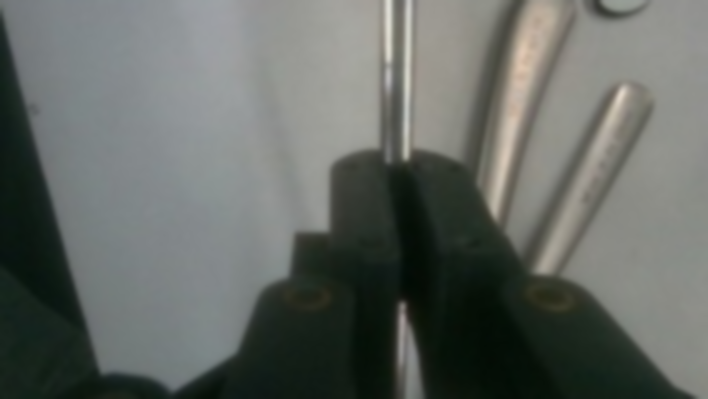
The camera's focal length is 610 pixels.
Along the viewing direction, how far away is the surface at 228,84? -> Its depth is about 6.4in.
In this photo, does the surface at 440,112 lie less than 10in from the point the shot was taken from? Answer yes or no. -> Yes.
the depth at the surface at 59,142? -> That's 6.3in.
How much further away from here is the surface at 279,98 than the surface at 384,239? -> Something like 3.6in.
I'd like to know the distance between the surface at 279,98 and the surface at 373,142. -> That's roughly 1.1in.
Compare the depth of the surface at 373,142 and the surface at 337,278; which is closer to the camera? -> The surface at 337,278 is the nearer one.
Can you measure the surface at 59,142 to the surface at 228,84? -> I'd say 1.9in.
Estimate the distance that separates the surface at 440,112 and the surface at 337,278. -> Around 4.3in.
